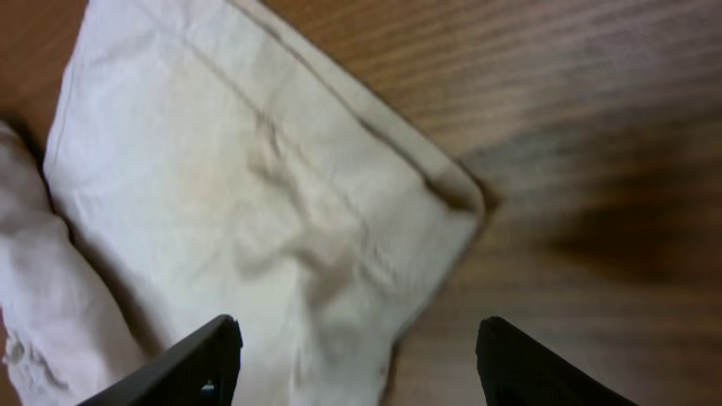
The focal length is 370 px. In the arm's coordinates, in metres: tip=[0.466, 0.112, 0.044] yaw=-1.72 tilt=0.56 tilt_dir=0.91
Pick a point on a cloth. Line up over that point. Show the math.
Cloth: at (264, 204)
Spot straight below the gripper: (424, 272)
Error right in the image ≈ -0.083 m
Error up in the image ≈ 0.019 m
Image right, in the arm's axes = (cos(yaw), sin(yaw)) = (cos(-1.72), sin(-1.72)) = (-0.149, -0.989)
Image up, in the arm's axes = (-sin(yaw), cos(yaw)) = (0.989, -0.149)
Move = error right * image right + error up * image up = -0.083 * (-0.149, -0.989) + 0.019 * (0.989, -0.149) = (0.031, 0.079) m
Target = tip + move = (0.466, 0.112) + (0.031, 0.079) = (0.497, 0.191) m
Distance to move = sqrt(0.031^2 + 0.079^2) = 0.085 m
Lined up before moving (within 0.02 m)? 0.085 >= 0.02, so no
